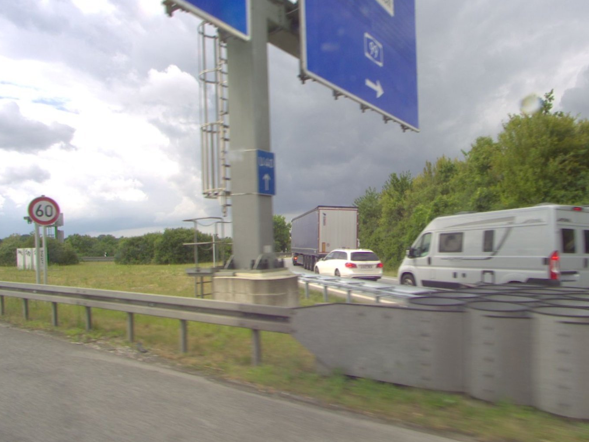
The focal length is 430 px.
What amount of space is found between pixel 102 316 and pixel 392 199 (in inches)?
1298

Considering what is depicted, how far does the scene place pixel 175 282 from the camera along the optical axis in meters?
20.7

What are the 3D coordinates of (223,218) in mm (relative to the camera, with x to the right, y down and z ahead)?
(-1505, -51, 9478)

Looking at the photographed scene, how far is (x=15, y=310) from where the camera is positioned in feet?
34.9

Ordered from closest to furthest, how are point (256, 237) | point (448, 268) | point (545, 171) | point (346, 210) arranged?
point (256, 237), point (448, 268), point (545, 171), point (346, 210)

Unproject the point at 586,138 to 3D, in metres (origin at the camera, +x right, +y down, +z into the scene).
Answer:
(14.43, -3.93, 20.10)

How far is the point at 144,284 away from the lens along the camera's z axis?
2053cm

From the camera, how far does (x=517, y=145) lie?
20.9 metres

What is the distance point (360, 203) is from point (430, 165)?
8558 millimetres

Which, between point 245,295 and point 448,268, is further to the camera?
point 448,268

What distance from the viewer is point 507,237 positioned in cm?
988

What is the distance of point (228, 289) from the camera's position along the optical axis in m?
8.96

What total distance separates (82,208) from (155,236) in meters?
36.3

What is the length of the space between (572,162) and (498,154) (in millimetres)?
3809

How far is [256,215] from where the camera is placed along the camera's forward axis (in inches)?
357

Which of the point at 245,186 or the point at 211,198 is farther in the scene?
the point at 211,198

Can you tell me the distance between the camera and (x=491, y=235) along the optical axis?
11322 mm

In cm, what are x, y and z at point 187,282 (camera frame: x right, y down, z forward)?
(-474, 268, 1978)

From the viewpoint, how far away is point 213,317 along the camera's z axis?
576 centimetres

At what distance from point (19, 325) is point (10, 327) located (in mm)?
452

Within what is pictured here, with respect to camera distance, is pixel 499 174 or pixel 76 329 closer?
pixel 76 329

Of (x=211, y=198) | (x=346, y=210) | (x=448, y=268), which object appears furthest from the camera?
(x=346, y=210)

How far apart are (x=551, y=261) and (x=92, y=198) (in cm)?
1201
